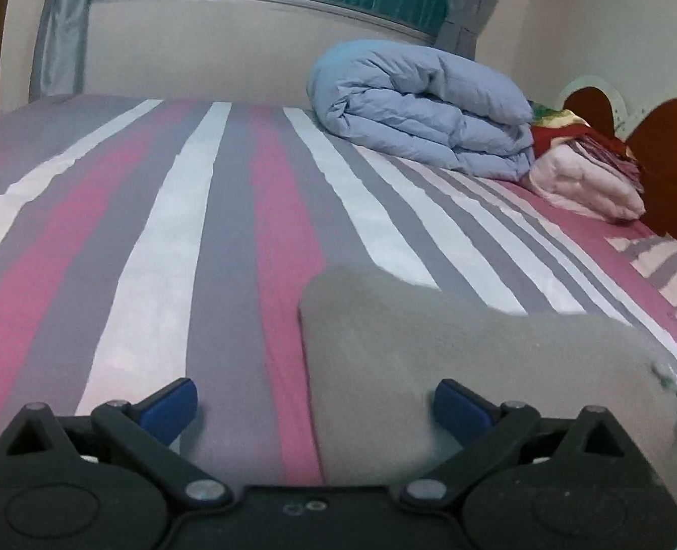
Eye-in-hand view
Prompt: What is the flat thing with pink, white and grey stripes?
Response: It is a striped sheet or cover spread over a bed.

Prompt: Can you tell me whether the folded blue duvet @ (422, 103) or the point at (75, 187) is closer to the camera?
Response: The point at (75, 187).

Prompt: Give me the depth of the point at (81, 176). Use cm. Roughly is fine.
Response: Roughly 34cm.

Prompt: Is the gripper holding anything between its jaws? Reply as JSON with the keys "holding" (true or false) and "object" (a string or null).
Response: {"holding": false, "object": null}

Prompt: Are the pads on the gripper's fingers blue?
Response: Yes, they are blue.

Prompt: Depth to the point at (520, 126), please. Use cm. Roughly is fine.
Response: Roughly 82cm.

